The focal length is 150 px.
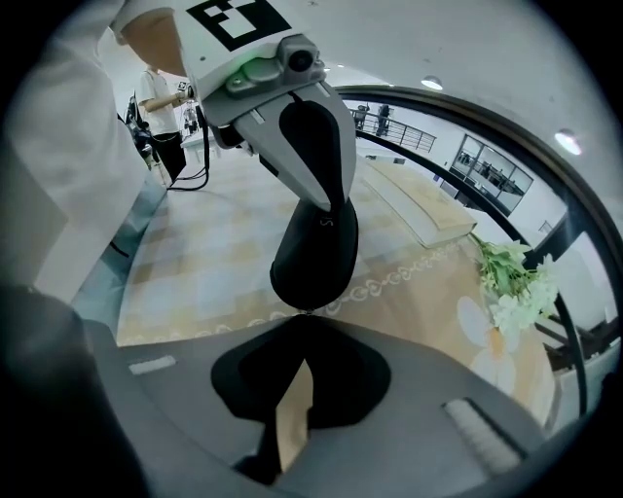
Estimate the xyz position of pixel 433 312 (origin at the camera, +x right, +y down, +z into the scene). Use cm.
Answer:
(13.6, 7.5, 12.4)

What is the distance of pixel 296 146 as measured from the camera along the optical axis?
0.315 feet

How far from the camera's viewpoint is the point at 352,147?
10.8 centimetres

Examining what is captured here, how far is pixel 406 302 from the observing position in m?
0.13

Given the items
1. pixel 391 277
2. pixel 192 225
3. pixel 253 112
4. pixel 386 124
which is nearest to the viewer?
pixel 253 112

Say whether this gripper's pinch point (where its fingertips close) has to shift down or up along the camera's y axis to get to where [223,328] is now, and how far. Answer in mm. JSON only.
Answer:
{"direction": "down", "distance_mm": 21}

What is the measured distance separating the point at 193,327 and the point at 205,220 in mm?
157

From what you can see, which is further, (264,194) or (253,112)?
(264,194)

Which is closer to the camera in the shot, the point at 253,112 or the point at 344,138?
the point at 253,112

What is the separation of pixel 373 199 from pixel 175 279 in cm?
32.9

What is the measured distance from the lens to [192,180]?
0.989 ft

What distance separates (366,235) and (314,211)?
4.20 inches

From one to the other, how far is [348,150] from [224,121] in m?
0.10

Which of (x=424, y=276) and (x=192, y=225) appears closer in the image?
(x=424, y=276)

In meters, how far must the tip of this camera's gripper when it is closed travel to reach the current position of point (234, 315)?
0.06

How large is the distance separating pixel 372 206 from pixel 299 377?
26.0 centimetres

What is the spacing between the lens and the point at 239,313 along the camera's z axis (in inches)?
4.68

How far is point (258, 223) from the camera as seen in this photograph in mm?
199

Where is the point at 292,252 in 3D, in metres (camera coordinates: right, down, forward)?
(-0.014, 0.007, 0.125)

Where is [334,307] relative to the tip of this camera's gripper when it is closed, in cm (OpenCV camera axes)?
(3.0, 0.6, 2.3)

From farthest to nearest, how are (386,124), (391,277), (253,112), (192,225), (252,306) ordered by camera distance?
(386,124) > (192,225) > (391,277) > (252,306) > (253,112)

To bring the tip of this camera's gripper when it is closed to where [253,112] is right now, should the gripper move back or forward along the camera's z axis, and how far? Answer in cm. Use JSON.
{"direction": "back", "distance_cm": 2.6}

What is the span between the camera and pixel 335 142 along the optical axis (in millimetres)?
102

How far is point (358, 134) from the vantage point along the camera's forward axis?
0.63m

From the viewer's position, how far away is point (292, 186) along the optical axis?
112mm

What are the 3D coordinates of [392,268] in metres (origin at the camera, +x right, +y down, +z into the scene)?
(0.100, 0.029, 0.161)

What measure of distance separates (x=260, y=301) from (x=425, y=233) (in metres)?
0.23
